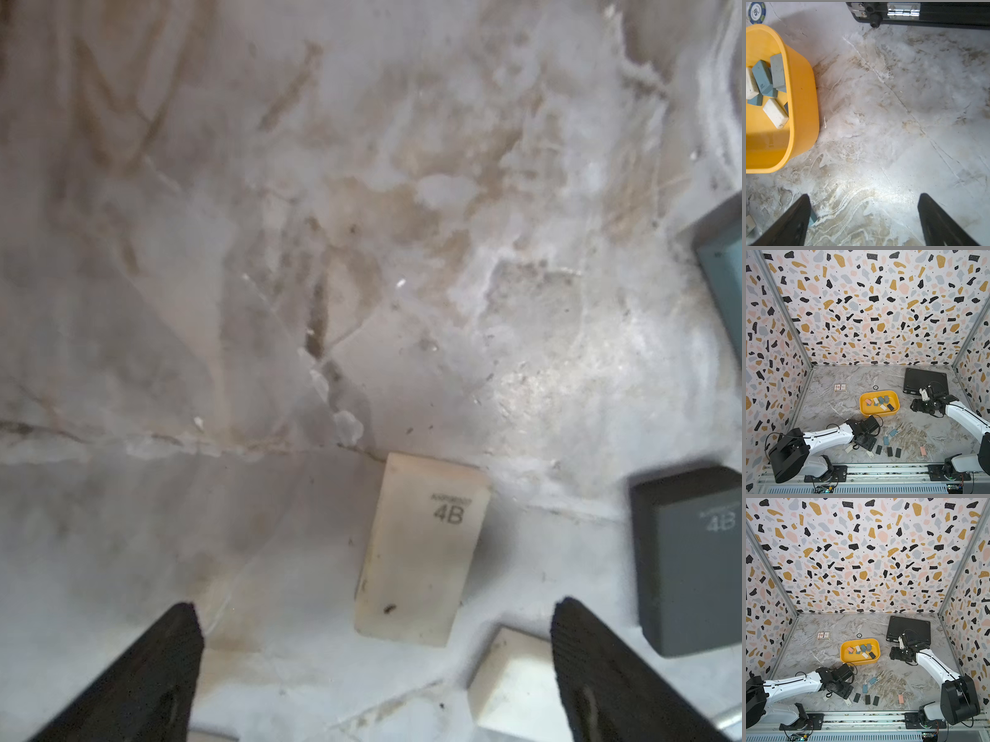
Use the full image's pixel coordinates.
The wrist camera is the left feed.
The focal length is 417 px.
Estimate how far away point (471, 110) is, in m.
0.083
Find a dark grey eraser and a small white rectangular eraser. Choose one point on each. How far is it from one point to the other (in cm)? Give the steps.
Dark grey eraser: pixel (692, 565), depth ≈ 10.0 cm
Small white rectangular eraser: pixel (424, 546), depth ≈ 10.3 cm
Offset across the image ≈ 6.4 cm
Depth offset = 10.3 − 10.0 = 0.3 cm
Straight-line distance = √(offset across the image² + depth offset²) = √(6.4² + 0.3²) = 6.4 cm
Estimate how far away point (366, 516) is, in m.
0.104
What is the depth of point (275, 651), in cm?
11.3
